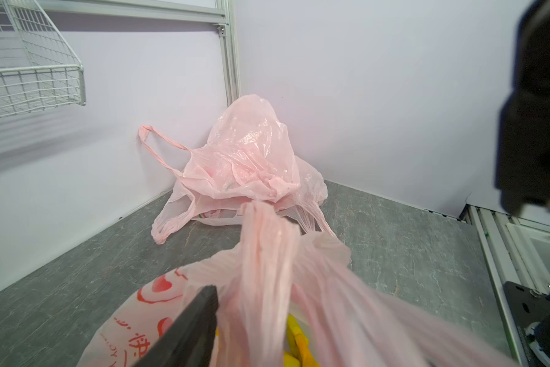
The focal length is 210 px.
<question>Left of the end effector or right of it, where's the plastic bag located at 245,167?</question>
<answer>Left!</answer>
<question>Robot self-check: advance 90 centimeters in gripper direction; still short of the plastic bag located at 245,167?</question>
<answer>No.</answer>
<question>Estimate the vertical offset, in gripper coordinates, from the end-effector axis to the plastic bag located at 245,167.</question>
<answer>Down: 12.5 centimeters.</answer>
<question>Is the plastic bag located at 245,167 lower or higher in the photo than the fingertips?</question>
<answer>Higher.</answer>
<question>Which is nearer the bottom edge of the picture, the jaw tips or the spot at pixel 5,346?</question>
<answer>The spot at pixel 5,346.</answer>
